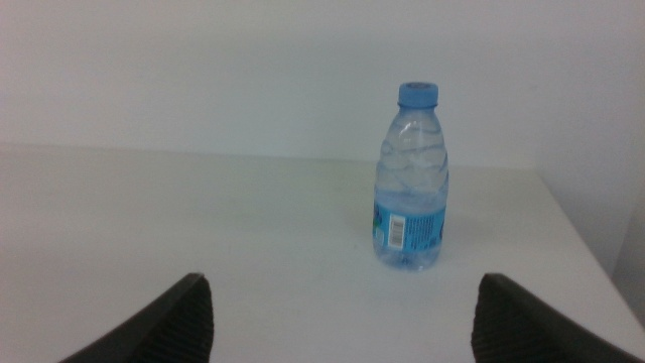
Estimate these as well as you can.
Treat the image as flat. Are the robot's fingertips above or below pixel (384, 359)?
above

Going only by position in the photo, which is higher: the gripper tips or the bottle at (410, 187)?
the bottle at (410, 187)

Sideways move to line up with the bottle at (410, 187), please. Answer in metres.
0.068 metres right

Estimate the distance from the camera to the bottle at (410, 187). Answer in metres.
0.384 metres

